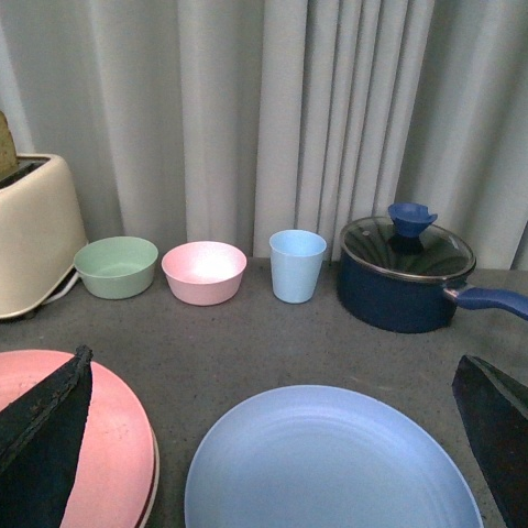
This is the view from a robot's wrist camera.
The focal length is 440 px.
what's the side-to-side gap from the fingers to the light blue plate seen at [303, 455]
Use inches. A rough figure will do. Right 2 in.
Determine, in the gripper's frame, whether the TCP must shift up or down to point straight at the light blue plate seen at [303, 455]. Down.
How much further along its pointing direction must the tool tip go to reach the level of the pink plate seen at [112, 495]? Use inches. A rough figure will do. ~5 in.
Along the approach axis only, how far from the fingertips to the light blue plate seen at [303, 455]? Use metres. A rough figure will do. ~0.18 m.
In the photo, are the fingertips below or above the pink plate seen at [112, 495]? Above.
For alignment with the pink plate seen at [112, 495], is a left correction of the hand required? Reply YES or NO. YES.
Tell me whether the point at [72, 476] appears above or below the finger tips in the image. Below.
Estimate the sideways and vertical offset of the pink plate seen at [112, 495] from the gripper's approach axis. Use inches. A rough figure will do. Left 4 in and down 10 in.
